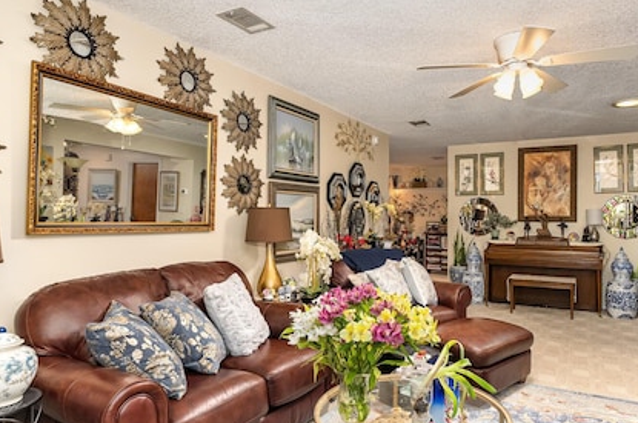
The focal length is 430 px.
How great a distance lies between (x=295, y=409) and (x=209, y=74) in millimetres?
2402

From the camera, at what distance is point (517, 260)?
5.79 metres

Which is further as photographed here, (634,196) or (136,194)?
(634,196)

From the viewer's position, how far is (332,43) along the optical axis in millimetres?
2970

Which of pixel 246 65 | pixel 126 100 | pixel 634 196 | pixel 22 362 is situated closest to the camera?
pixel 22 362

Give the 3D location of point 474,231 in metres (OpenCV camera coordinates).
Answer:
(2.47, 0.32, 6.63)

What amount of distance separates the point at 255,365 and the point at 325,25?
203 cm

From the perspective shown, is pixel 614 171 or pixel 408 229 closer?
pixel 614 171

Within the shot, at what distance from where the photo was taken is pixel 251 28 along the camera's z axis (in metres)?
2.79

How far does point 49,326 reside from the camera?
6.88 ft

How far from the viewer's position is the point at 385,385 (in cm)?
206

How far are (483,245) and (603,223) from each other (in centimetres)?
166

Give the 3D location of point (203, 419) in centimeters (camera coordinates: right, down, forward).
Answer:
(-48, 88, 186)

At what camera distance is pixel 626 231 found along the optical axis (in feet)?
18.3

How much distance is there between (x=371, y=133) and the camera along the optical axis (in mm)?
5552

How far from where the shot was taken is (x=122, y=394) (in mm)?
1610

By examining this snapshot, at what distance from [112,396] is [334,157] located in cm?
357

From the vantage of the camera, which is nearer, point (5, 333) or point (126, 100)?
point (5, 333)

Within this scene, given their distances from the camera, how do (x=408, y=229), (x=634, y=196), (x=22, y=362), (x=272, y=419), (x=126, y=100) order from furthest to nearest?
(x=408, y=229) > (x=634, y=196) > (x=126, y=100) > (x=272, y=419) > (x=22, y=362)

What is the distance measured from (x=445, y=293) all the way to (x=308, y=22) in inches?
98.7

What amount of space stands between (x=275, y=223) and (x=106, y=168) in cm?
122

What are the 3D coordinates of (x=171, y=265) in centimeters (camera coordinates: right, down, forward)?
(-95, 35, 292)

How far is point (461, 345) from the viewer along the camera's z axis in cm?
288
